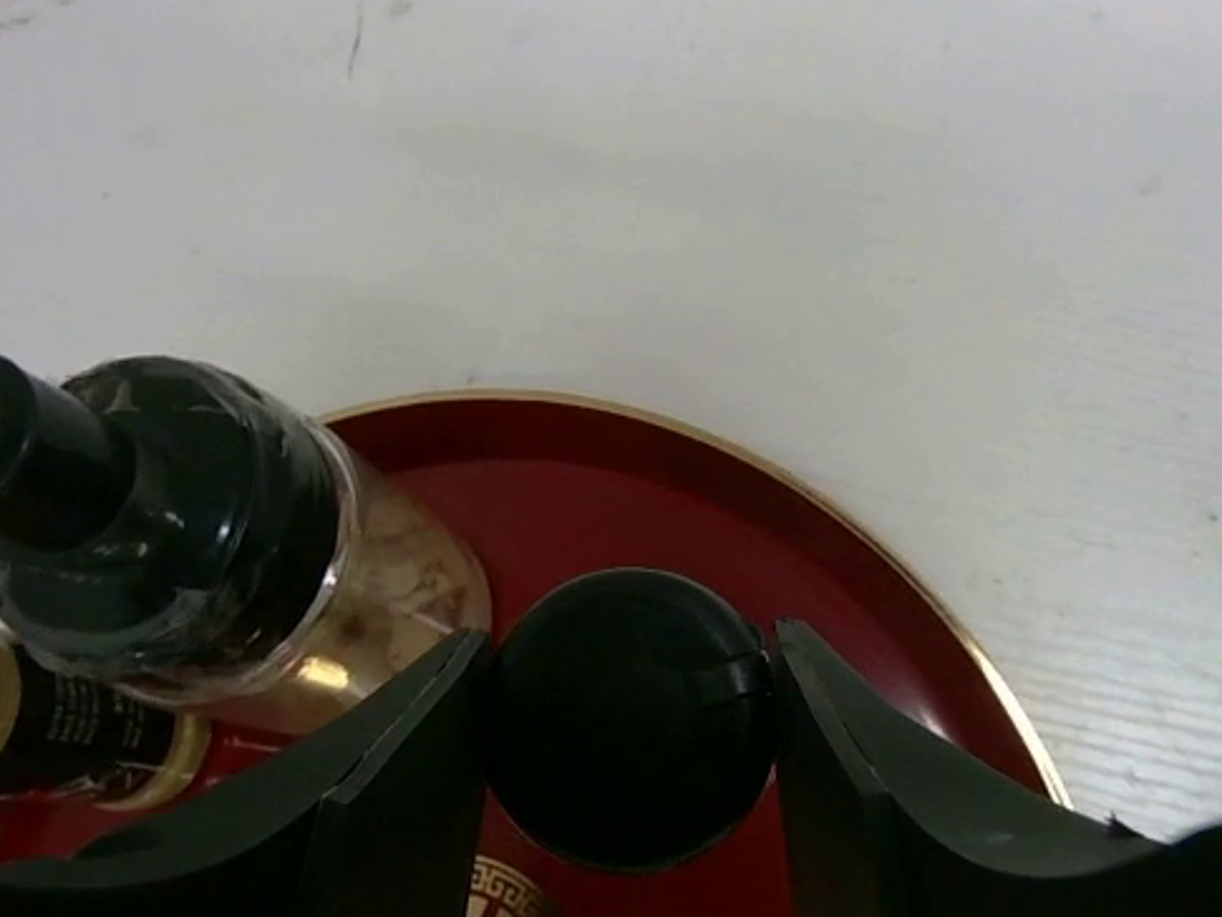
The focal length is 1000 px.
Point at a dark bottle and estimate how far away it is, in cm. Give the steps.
Location: (187, 547)
Opposite edges: (128, 688), (236, 379)
Span in pixels = √((236 − 128)² + (688 − 379)²) = 327 px
Physical span ≈ 5.6 cm
Distance from the camera = focal length × physical span / span in pixels = 1000 × 5.6 / 327 = 17.1 cm
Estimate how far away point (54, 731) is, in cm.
21.7
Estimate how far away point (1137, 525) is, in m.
0.24
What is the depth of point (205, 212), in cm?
32.6
